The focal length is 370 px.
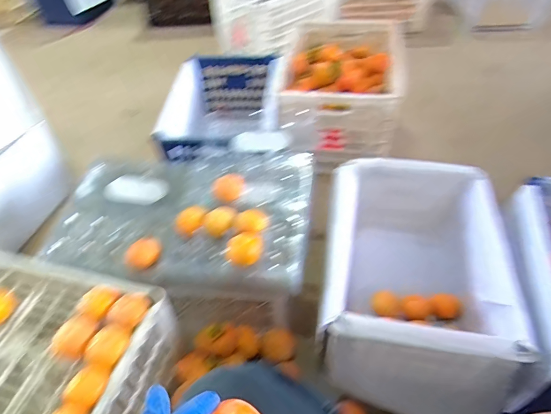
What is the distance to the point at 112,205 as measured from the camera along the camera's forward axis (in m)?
0.802

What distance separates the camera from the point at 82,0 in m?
2.110

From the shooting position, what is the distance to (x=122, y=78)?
1.507m

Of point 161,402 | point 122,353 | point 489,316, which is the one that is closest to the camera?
point 161,402

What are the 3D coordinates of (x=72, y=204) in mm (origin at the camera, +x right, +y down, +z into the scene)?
(-447, -4, 795)

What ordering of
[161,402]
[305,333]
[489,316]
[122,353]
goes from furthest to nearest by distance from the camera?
[305,333] > [489,316] > [122,353] > [161,402]

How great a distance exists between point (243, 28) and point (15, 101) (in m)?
0.947

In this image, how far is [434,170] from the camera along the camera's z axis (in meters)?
0.804

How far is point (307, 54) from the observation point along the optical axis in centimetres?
125.1

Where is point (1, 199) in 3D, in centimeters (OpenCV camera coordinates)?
(-72.2, -2.0, 93.9)

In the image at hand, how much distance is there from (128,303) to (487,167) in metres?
1.802

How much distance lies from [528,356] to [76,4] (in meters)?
2.551

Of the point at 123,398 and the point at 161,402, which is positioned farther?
the point at 123,398

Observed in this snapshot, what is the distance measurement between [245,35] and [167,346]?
1.332 m

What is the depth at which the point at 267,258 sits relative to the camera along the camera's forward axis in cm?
66.4

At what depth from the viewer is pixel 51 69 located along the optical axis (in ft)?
4.742

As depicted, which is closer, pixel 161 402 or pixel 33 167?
pixel 161 402

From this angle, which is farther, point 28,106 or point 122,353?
point 28,106

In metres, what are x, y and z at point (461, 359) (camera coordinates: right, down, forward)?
(0.275, 0.228, 0.558)

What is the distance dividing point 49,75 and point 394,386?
160.9 cm

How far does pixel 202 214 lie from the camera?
70.5 centimetres

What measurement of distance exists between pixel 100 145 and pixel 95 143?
0.173ft

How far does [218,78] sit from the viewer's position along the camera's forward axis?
4.121ft
